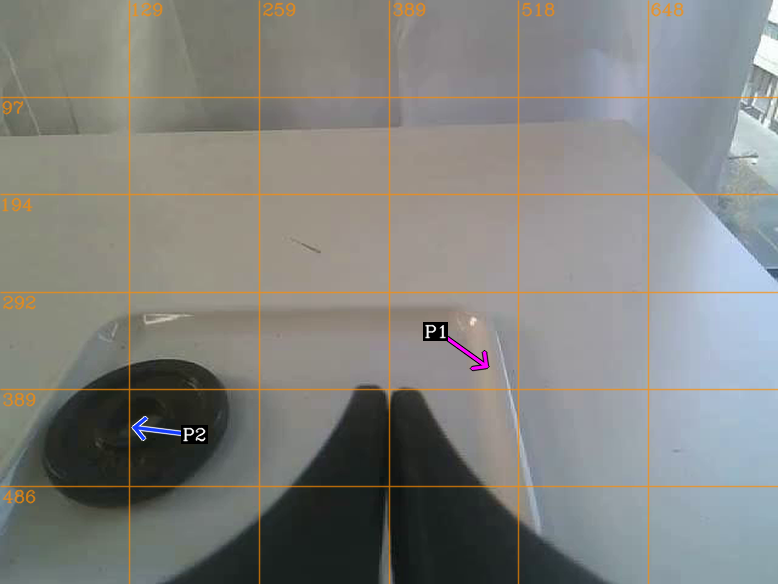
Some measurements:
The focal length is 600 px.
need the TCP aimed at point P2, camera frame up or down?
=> down
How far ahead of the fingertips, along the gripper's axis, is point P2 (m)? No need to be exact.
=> 0.17
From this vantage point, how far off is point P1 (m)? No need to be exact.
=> 0.35
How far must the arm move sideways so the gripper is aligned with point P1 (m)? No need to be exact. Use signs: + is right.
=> 0.06
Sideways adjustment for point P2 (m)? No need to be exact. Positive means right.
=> -0.13
